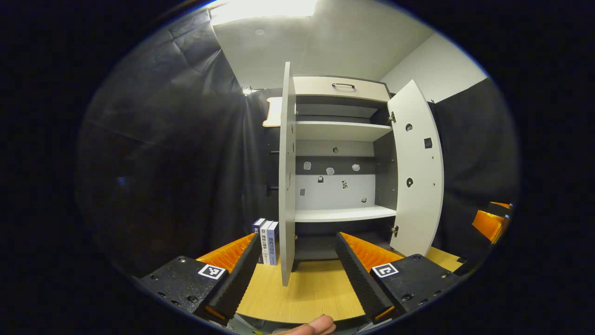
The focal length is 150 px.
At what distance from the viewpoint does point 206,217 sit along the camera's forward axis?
1.973ft

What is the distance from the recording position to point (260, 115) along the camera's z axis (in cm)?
103.4

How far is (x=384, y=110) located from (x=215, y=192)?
1020 mm

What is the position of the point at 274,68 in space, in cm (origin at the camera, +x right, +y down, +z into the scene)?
(-24.1, -124.1, 125.0)

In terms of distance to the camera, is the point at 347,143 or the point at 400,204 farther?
the point at 347,143

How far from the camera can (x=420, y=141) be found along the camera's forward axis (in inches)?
14.97

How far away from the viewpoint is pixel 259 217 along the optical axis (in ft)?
3.222

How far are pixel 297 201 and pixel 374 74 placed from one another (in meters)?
2.301

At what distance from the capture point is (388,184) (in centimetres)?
65.6

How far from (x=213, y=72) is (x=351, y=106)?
29.37 inches

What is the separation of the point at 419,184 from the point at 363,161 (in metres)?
0.454

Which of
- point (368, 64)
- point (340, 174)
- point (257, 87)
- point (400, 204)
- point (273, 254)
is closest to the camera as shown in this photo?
point (400, 204)

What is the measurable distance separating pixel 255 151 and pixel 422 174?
976 millimetres

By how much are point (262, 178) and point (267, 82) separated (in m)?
0.979

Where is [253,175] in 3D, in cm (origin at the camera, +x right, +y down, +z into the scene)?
(-30.6, 4.8, 99.9)

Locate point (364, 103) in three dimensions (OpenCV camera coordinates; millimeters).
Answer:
(338, -373, 624)

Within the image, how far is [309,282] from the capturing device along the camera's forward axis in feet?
1.538

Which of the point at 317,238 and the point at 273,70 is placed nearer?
the point at 317,238

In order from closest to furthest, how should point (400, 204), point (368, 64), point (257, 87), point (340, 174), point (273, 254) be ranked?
point (400, 204) < point (273, 254) < point (340, 174) < point (257, 87) < point (368, 64)

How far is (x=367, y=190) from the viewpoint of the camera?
0.826 metres

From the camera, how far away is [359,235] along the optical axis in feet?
2.427

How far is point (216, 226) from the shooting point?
2.242 feet

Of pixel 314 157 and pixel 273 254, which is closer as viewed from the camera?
pixel 273 254
